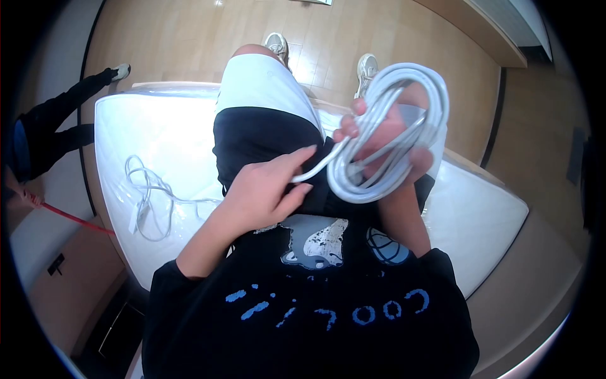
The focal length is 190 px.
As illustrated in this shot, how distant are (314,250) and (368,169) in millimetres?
139

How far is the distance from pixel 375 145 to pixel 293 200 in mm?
133

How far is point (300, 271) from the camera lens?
24.1cm

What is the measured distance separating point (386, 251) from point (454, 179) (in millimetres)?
398

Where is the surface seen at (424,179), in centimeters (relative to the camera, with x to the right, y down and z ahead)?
(23.8, -1.1, 32.1)

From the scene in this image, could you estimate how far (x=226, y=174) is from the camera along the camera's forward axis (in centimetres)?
32.7

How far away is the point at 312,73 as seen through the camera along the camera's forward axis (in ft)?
2.575

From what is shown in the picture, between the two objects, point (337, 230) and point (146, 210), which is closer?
point (337, 230)

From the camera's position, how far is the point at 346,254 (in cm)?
27.4

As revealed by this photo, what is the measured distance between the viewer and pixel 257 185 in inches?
8.85

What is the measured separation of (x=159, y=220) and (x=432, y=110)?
2.597ft

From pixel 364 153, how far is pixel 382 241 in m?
0.139

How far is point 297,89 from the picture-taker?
1.130 feet

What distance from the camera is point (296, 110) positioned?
0.325 metres

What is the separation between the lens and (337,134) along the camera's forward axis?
8.92 inches

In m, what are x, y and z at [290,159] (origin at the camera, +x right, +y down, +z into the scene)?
(-0.012, -0.030, 0.226)

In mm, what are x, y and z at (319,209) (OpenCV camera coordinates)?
(30, 39, 315)

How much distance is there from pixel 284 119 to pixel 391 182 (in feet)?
0.638

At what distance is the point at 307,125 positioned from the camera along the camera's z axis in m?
0.338
